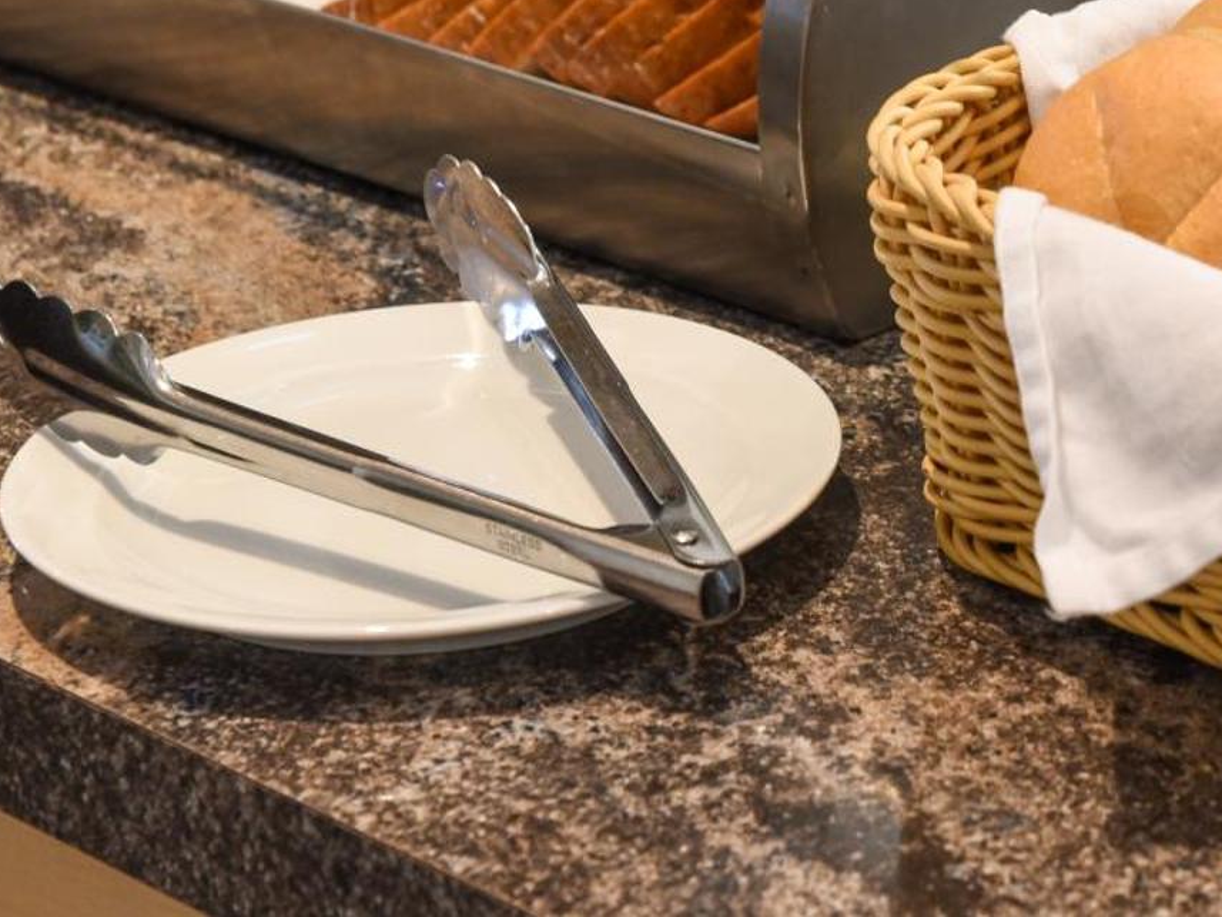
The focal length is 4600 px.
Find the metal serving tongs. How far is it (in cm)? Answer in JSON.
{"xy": [355, 477], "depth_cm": 107.9}
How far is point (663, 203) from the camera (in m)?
1.257
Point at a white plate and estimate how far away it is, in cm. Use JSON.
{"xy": [429, 428], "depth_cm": 116.1}
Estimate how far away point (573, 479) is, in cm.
113.7
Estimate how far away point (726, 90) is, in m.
1.293
